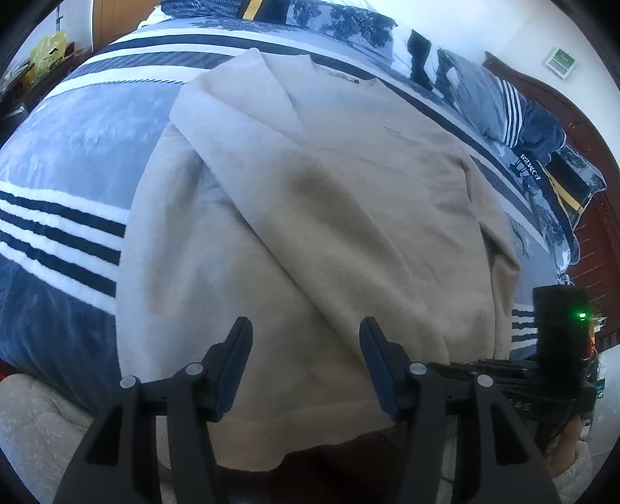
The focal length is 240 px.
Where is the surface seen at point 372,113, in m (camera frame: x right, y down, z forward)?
(0.111, -0.246, 0.339)

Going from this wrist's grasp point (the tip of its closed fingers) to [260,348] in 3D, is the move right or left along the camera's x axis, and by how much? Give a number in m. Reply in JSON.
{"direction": "left", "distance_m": 0.032}

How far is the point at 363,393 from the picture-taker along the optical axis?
17.3 cm

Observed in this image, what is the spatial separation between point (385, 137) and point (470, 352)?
32.1 centimetres

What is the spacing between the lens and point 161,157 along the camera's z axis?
0.637 ft

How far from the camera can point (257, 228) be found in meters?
0.18

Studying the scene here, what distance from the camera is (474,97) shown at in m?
0.54

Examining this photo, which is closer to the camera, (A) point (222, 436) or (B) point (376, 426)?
(A) point (222, 436)

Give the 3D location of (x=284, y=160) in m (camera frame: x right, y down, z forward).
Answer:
(-0.020, -0.091, 0.206)

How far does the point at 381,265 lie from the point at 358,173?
0.388ft

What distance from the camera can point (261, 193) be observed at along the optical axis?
0.634 feet

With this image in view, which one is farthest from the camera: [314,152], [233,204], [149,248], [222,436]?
[314,152]

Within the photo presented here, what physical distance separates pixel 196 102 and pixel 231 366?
11.25 inches

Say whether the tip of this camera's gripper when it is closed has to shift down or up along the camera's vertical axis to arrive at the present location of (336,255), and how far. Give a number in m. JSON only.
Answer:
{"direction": "up", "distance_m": 0.038}

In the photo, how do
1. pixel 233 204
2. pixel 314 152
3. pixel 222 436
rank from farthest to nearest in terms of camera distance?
pixel 314 152 > pixel 233 204 > pixel 222 436

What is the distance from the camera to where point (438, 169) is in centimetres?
31.4

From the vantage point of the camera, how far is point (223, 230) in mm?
181

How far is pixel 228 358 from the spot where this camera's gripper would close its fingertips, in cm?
5.7

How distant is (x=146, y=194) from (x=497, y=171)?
89.3cm

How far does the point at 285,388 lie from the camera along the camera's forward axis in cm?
15.7

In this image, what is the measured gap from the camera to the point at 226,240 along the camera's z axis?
0.18 metres

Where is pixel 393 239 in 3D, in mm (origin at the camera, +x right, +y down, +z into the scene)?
(90, -21, 238)

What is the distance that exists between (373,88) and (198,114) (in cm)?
37.1

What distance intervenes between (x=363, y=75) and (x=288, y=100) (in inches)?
14.12

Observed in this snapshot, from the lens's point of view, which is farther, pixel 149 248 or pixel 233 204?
pixel 233 204

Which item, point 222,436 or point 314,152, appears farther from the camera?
point 314,152

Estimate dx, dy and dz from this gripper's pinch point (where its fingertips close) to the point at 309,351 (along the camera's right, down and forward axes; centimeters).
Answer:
(0.2, 3.4, 4.1)
